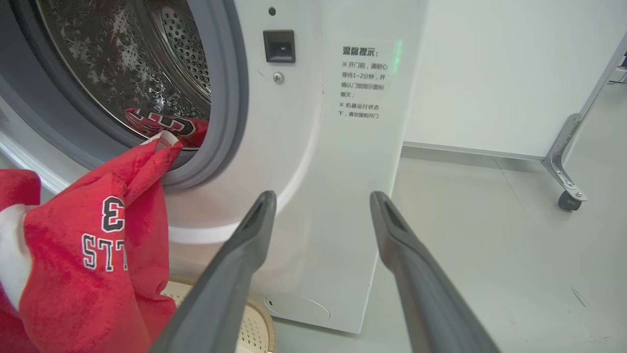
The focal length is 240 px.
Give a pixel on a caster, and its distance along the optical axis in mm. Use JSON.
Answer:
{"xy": [569, 203], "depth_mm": 639}

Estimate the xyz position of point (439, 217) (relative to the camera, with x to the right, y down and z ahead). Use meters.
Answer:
(0.340, 0.114, 0.643)

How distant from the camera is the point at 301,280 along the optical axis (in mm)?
318

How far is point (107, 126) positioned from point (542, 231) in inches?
37.37

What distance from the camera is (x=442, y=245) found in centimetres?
57.1

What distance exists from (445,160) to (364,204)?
0.774 metres

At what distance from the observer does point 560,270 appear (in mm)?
511

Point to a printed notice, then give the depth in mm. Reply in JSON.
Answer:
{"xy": [362, 83], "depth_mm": 152}

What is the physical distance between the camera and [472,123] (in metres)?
0.728

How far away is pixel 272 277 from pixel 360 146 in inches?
9.38

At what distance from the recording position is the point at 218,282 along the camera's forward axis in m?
0.062

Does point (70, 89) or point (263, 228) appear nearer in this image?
point (263, 228)

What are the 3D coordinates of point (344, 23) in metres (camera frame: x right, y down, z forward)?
(0.018, -0.086, 0.135)

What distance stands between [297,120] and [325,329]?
39.7 cm

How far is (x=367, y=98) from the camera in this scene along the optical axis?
0.516ft

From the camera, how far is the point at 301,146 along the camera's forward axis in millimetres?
207

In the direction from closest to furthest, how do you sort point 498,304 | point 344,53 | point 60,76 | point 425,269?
point 425,269 < point 344,53 < point 60,76 < point 498,304

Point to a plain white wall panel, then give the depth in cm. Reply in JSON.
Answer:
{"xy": [490, 73], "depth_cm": 63.0}

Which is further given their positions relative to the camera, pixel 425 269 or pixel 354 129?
pixel 354 129

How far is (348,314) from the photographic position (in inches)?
13.91
